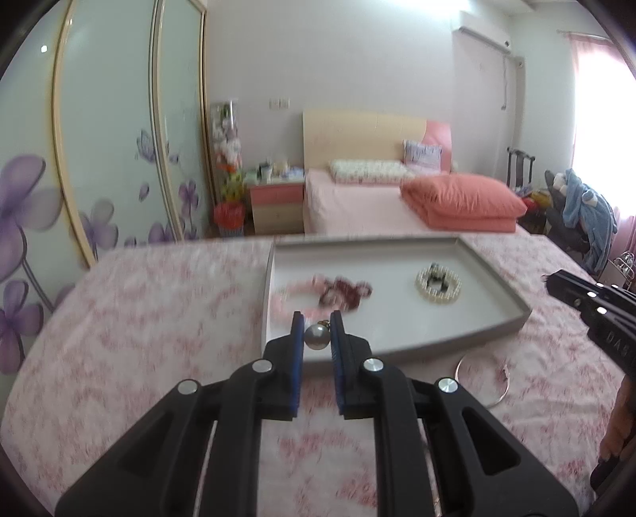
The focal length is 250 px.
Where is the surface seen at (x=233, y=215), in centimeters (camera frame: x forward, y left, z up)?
(186.1, 67.2, 35.2)

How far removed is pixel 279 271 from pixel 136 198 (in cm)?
114.8

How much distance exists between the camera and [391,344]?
0.796 feet

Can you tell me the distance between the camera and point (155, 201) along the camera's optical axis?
1180 mm

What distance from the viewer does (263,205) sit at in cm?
195.6

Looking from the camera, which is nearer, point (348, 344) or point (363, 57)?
point (348, 344)

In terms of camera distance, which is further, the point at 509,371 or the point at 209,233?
the point at 209,233

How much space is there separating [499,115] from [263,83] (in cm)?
268.0

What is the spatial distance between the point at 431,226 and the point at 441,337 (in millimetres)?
1098

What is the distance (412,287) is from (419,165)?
2.065m

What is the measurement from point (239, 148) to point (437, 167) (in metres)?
1.833

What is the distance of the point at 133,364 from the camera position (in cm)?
20.3

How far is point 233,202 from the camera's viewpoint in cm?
201.9

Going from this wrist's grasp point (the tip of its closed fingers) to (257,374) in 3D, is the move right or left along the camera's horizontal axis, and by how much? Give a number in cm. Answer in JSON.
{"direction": "left", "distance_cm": 1.8}

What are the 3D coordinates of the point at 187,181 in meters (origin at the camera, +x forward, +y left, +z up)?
(1.576, 0.967, 0.583)

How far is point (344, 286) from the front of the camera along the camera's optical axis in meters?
0.315

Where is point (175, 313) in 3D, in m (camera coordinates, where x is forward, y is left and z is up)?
(0.278, 0.187, -0.072)

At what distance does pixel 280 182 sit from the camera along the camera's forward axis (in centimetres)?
187.2

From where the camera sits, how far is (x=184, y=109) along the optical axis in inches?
54.31

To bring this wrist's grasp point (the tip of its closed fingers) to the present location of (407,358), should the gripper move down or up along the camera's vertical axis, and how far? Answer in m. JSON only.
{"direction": "down", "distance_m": 0.060}

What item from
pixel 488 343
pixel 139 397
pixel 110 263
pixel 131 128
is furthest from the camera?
pixel 131 128

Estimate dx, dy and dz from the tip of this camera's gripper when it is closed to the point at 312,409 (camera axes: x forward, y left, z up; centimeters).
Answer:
(5.4, 0.4, -9.5)

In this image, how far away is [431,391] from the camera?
6.3cm

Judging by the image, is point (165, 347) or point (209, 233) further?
point (209, 233)

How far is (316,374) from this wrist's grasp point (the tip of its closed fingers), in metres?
0.105

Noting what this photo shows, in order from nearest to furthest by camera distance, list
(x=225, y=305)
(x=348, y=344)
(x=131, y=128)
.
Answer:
(x=348, y=344) → (x=225, y=305) → (x=131, y=128)

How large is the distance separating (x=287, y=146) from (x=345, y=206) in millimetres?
1052
